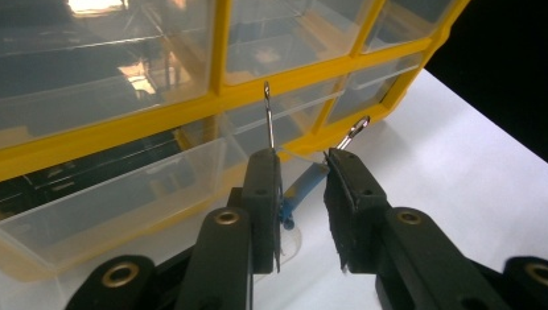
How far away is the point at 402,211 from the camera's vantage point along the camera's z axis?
0.237 ft

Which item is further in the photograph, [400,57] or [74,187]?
[400,57]

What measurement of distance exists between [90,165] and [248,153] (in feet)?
0.424

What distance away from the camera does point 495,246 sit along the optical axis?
11.73 inches

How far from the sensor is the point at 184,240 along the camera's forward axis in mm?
231

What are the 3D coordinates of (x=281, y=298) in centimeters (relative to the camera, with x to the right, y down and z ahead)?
(0.6, 11.2, 22.2)

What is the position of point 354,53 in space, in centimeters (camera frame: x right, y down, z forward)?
(6.4, -8.1, 22.8)

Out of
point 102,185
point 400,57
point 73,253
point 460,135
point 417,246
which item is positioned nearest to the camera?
point 417,246

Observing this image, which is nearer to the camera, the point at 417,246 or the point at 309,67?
the point at 417,246

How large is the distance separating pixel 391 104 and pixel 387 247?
32.2 cm

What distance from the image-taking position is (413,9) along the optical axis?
9.16 inches

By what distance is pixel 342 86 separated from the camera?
24.2cm

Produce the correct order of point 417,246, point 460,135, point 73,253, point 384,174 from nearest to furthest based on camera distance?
point 417,246 < point 73,253 < point 384,174 < point 460,135

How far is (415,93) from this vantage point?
43.9cm

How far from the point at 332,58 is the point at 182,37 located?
0.125 metres

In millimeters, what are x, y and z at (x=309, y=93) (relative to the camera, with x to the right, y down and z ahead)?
(28, -48, 222)

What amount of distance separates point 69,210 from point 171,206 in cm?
6.8

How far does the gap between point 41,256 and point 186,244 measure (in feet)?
0.313

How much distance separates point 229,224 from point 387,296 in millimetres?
42

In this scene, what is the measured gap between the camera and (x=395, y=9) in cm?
21.7

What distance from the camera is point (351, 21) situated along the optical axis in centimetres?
20.2

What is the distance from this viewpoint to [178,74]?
0.149 metres
